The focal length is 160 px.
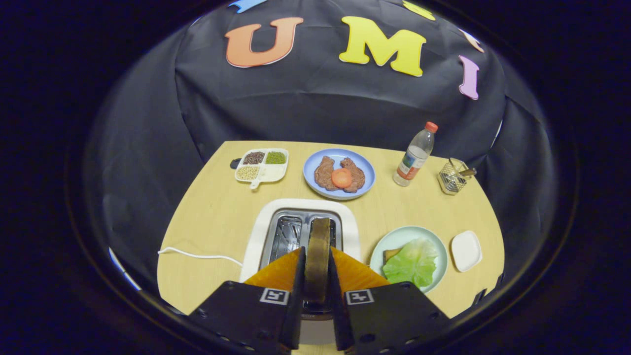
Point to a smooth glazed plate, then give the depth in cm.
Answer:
[394,239], 30.6 cm

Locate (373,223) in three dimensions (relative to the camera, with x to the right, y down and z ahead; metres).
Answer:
(0.128, 0.119, 0.355)

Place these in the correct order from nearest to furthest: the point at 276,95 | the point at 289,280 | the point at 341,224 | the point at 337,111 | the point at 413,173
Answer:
1. the point at 289,280
2. the point at 341,224
3. the point at 413,173
4. the point at 276,95
5. the point at 337,111

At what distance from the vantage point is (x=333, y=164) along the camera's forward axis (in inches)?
19.06

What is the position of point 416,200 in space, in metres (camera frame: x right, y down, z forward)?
(0.292, 0.070, 0.414)

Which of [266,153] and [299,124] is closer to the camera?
[266,153]

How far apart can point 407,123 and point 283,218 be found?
2.336 feet

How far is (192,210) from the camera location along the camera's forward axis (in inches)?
12.89

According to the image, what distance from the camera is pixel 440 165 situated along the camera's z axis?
0.548 meters

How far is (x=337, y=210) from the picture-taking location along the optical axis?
18.4cm

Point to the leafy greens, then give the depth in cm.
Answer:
[411,264], 24.0 cm

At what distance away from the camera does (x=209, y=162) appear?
1.560ft

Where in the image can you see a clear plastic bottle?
[416,155]

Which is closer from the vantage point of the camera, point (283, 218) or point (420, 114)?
point (283, 218)

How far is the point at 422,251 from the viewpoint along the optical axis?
0.863 ft

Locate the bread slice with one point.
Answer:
(318, 256)

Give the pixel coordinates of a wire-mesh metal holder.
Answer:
[452,177]

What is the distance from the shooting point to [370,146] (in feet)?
2.359

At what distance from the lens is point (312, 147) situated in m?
0.571

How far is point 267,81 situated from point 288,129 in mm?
271

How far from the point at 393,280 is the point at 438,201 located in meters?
0.337

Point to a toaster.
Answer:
(256,236)

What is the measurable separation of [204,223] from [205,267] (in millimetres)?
136
